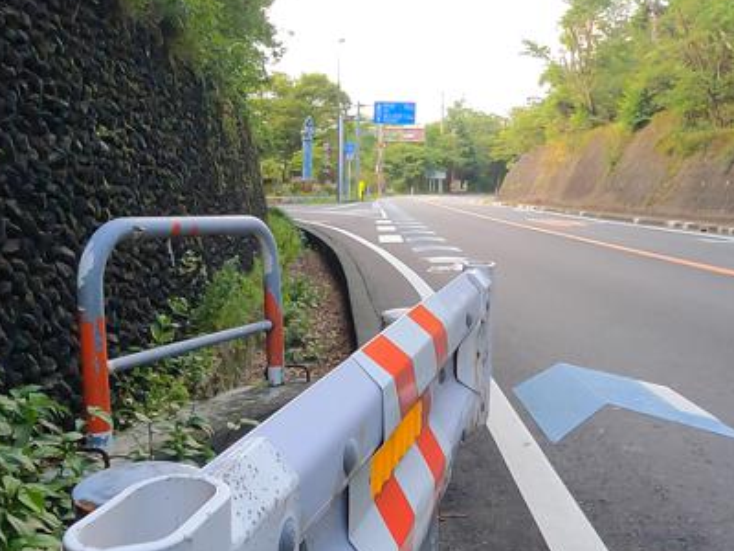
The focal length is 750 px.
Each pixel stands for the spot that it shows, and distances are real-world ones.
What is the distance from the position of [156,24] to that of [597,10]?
127 feet

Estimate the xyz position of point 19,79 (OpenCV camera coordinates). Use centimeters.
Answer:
(-166, -93, 356)

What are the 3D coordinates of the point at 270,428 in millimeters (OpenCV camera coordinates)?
(-147, 234, 1144)

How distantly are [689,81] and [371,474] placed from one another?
83.7 feet

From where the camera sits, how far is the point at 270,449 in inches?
42.0

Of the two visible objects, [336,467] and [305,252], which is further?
[305,252]

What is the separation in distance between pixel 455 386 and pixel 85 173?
8.38 ft

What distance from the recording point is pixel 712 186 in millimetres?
22084

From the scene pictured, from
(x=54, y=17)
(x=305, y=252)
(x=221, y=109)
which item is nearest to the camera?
(x=54, y=17)

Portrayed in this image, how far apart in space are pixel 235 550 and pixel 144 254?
14.0 feet

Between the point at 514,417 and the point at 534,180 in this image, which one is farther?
the point at 534,180

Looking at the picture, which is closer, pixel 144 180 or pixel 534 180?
pixel 144 180

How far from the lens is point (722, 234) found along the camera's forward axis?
691 inches

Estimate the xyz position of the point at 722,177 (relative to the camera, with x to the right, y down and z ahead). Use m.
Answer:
(10.20, -2.82, 21.74)

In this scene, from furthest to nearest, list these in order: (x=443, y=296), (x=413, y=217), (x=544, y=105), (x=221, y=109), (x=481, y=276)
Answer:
(x=544, y=105) → (x=413, y=217) → (x=221, y=109) → (x=481, y=276) → (x=443, y=296)

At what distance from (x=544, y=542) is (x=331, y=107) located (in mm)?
58543

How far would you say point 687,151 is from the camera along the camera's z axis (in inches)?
972

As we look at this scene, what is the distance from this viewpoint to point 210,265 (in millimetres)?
6527

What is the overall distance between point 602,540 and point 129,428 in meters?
2.13

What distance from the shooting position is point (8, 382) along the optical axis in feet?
10.6

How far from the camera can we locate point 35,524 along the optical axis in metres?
1.58

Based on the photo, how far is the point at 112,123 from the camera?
4592 millimetres

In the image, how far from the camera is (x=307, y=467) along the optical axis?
3.73ft
